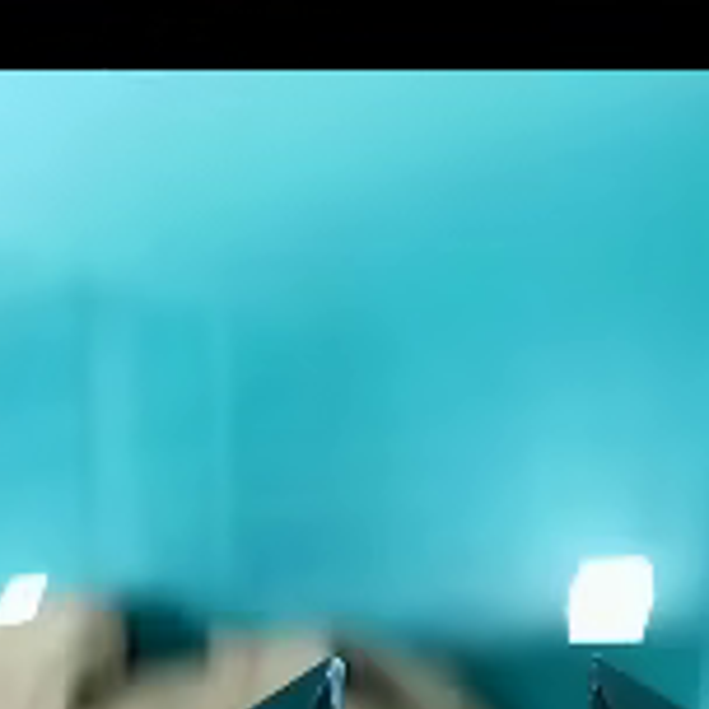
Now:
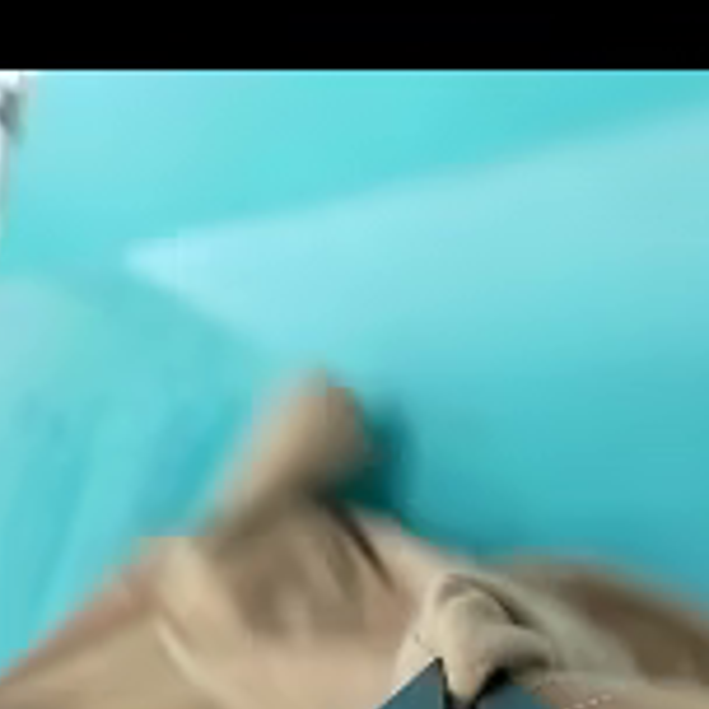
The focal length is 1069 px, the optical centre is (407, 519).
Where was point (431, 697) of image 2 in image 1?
on the gripper
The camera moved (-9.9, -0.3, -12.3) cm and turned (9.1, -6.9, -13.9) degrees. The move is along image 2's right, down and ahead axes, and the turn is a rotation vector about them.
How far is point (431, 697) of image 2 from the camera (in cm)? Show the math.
Match in image 1: it moves with the camera, so can't triangulate
Depth ≈ 14.8 cm
